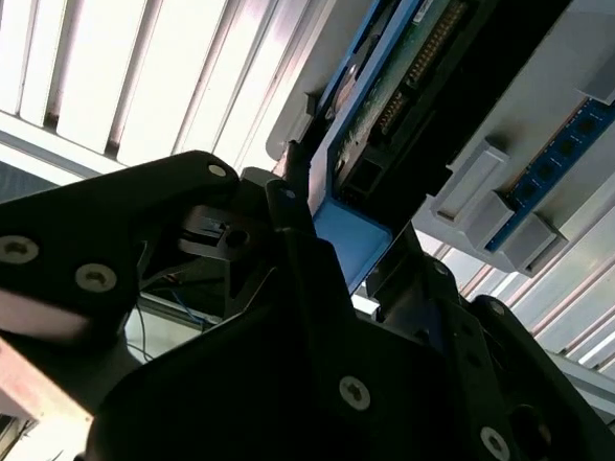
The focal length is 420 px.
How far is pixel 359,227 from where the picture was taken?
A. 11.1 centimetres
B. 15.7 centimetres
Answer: A.
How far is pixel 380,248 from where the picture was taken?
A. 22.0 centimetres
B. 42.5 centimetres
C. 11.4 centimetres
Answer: C.
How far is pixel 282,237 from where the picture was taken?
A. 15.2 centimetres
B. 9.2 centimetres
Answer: B.
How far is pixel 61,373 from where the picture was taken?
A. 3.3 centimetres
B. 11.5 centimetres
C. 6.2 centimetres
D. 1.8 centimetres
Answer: C.
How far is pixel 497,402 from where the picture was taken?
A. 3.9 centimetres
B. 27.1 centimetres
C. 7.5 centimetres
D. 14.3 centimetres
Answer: C.
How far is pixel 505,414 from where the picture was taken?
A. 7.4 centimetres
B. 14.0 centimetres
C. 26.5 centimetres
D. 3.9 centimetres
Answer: A.
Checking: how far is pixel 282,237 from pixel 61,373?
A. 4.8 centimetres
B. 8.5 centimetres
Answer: A.
